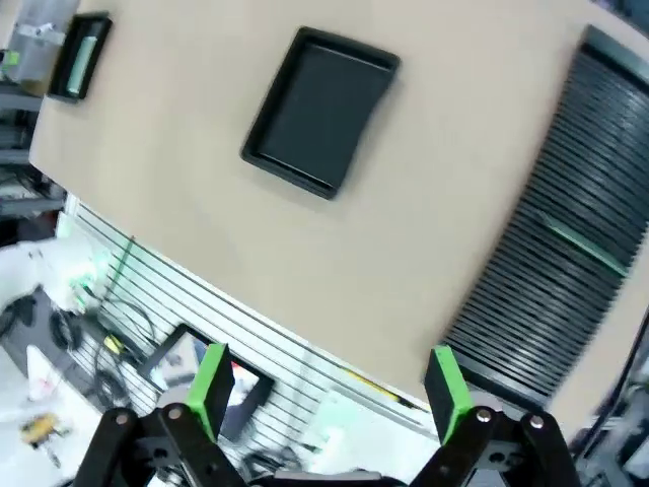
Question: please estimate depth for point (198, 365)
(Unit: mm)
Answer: Depth: 650 mm.

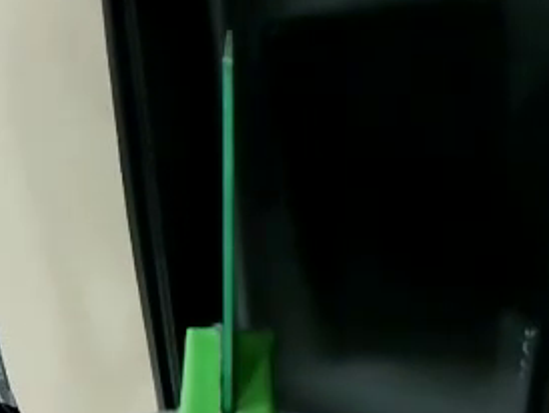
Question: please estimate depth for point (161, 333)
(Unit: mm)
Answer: Depth: 220 mm.

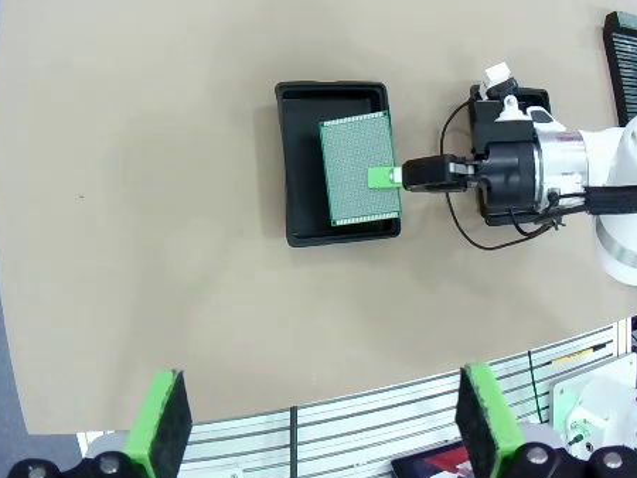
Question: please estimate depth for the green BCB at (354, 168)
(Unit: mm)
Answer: Depth: 564 mm.

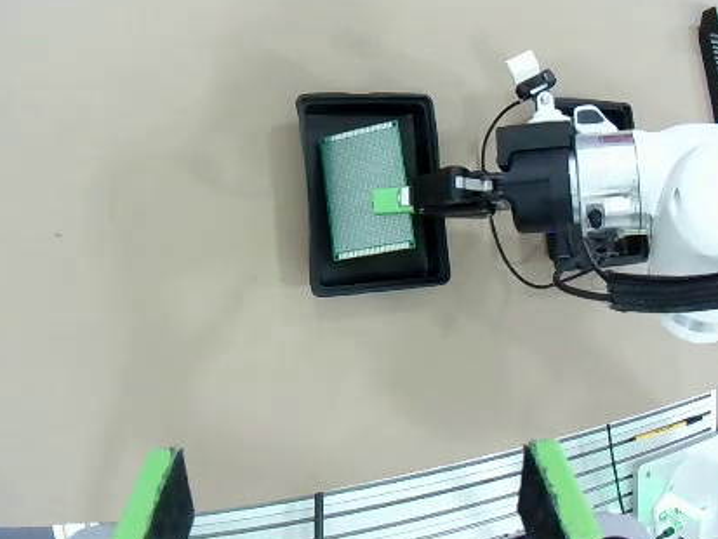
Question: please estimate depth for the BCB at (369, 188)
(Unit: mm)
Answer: Depth: 575 mm.

